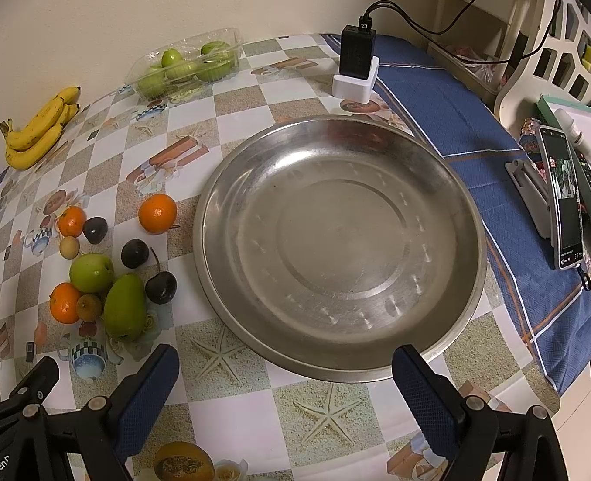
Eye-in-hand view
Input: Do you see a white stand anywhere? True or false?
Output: True
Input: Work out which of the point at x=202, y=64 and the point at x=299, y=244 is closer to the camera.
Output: The point at x=299, y=244
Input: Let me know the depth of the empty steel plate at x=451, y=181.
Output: 21.2 centimetres
